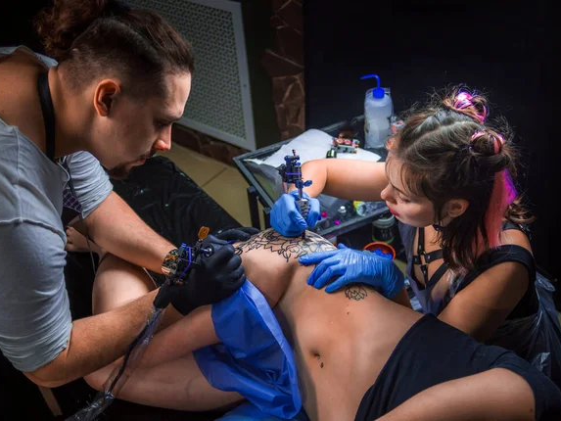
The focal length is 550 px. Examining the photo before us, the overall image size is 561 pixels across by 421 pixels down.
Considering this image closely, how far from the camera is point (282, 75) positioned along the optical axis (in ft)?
9.34

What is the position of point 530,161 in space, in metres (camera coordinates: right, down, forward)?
(1.02, -0.20, 2.24)

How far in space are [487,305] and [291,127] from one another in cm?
180

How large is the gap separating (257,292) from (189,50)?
2.22 feet

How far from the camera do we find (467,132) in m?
1.42

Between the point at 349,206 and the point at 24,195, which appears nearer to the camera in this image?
the point at 24,195

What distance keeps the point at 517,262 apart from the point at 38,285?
122 centimetres

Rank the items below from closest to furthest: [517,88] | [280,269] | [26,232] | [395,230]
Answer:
1. [26,232]
2. [280,269]
3. [517,88]
4. [395,230]

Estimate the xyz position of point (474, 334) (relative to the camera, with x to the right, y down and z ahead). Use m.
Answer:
(0.53, 0.34, 1.51)

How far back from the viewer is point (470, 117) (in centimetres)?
147

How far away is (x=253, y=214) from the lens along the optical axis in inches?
98.2

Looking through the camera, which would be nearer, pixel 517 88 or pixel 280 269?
pixel 280 269

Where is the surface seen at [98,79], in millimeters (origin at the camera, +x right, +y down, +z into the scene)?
(-439, -315, 1323)

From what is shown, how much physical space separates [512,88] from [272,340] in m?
1.40

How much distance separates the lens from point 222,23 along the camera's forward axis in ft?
9.38

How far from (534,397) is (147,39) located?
1.20 m

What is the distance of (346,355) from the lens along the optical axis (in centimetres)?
144

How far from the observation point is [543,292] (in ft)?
5.96

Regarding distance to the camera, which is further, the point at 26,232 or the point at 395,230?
the point at 395,230

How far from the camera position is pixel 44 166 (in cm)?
140

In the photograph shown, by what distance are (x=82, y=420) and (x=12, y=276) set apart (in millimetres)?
544

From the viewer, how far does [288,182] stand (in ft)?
5.53

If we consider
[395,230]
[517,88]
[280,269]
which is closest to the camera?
[280,269]
